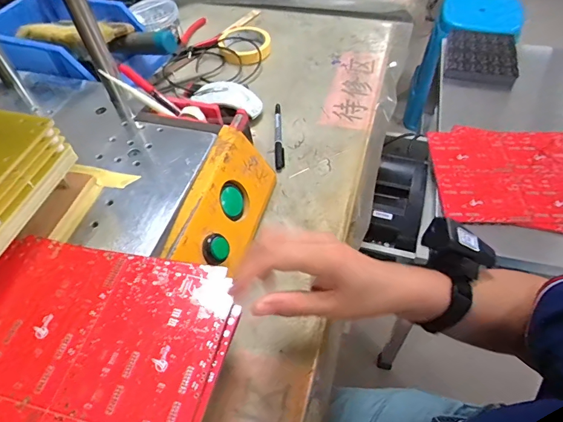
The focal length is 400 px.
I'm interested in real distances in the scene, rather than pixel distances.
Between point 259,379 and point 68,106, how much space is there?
0.43 m

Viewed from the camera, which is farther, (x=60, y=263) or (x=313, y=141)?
(x=313, y=141)

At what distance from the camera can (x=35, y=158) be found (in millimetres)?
375

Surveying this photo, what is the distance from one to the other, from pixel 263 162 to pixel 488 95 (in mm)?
572

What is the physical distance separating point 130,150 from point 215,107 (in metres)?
0.12

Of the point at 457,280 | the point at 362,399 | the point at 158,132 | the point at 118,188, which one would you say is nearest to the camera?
the point at 457,280

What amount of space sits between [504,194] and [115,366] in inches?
23.92

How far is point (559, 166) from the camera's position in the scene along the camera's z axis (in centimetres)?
66.8

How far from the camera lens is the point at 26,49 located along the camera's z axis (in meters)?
0.58

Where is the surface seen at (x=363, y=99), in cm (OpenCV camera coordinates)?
(13.1, -17.8, 63.5)

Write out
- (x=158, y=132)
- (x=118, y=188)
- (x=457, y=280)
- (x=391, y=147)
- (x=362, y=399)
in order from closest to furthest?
(x=457, y=280) < (x=118, y=188) < (x=158, y=132) < (x=362, y=399) < (x=391, y=147)

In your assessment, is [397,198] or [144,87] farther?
[397,198]

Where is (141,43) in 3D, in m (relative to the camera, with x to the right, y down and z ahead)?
(-0.208, -0.248, 0.596)

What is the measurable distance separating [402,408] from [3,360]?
47.7cm

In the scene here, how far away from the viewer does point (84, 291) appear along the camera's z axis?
1.148 feet

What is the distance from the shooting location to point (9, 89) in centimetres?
58.1

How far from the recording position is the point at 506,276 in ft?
1.29

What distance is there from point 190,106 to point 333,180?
0.21 metres

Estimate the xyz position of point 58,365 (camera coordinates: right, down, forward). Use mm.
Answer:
(-173, 120, 315)

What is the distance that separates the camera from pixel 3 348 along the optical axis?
0.32m

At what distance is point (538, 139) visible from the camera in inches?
27.53

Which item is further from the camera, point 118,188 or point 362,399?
point 362,399

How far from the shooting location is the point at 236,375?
1.291 ft
